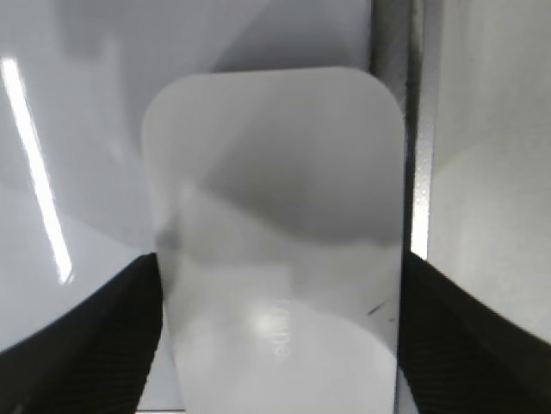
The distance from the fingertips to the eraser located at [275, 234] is 2cm.
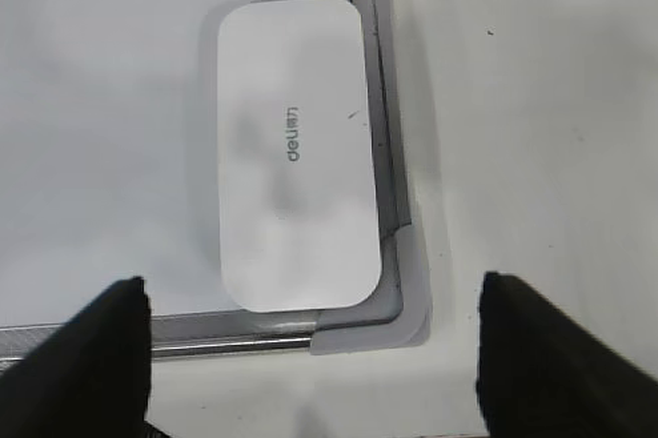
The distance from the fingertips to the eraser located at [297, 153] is 13cm.
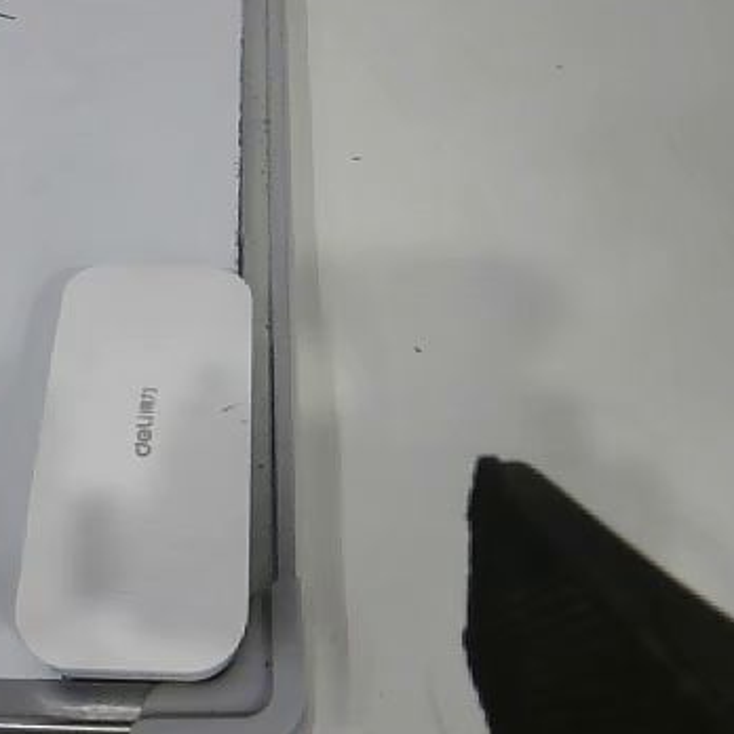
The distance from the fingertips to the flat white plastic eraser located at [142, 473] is 17cm.
